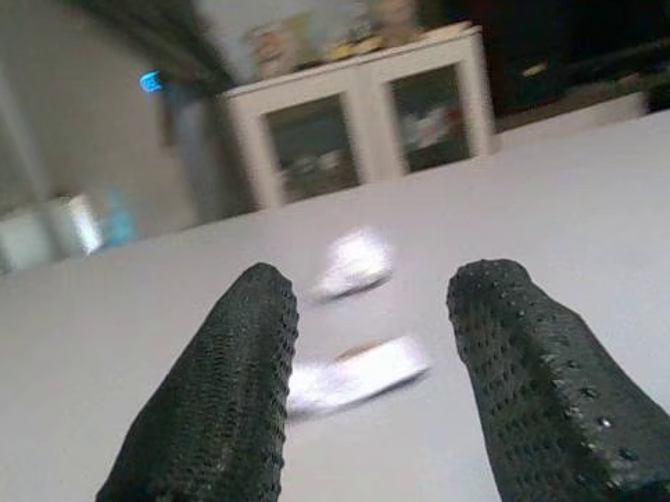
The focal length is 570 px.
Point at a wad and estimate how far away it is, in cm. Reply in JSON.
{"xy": [351, 264], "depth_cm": 44.7}
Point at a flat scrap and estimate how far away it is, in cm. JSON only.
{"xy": [361, 375], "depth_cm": 31.5}
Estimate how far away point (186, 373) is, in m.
0.068
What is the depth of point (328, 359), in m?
0.356
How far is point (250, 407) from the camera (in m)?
0.066
